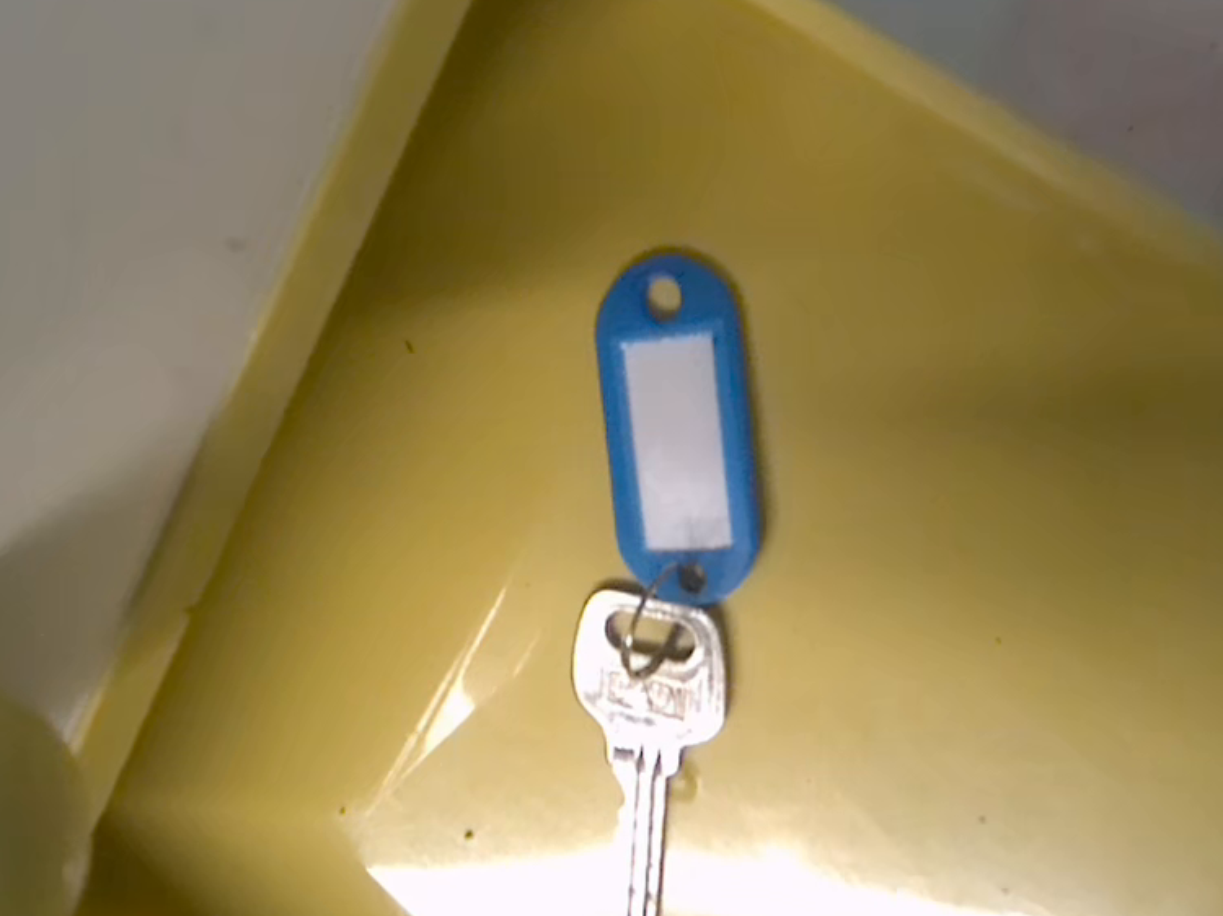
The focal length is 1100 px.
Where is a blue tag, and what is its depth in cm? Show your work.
Location: (672, 323)
Opposite edges: (607, 435), (750, 422)
Size in the image = sqrt((750 - 607)^2 + (435 - 422)^2) = 144 px
Actual size: about 2.2 cm
Distance = focal length * actual size / size in the image = 1100 * 2.2 / 144 = 16.8 cm
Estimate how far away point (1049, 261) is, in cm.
15.1
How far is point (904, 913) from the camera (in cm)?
16.4
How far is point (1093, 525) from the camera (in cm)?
15.0
